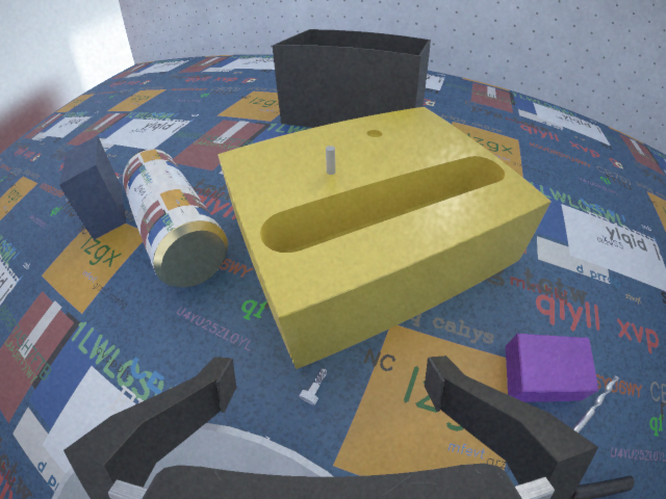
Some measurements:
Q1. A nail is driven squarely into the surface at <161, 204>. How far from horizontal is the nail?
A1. 85 degrees

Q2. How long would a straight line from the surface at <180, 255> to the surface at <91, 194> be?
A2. 13 centimeters

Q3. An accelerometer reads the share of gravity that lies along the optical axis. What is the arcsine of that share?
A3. 49 degrees

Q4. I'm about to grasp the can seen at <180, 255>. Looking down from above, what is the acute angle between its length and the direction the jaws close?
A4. 52 degrees

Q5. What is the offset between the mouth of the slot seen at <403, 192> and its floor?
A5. 3 centimeters

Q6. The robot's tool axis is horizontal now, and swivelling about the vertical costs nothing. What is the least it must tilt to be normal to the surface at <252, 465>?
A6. 33 degrees

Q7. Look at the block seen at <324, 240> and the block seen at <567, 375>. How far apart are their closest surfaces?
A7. 5 centimeters

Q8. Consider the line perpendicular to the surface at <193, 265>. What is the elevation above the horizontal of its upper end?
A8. 0 degrees

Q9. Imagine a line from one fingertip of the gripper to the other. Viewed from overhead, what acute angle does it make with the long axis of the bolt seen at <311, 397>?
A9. 62 degrees

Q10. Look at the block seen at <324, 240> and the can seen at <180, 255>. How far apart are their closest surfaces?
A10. 1 centimeter

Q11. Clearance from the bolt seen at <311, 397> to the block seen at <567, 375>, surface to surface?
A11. 11 centimeters

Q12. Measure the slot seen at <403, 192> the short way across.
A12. 3 centimeters

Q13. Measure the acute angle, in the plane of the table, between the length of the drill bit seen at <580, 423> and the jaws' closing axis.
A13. 26 degrees

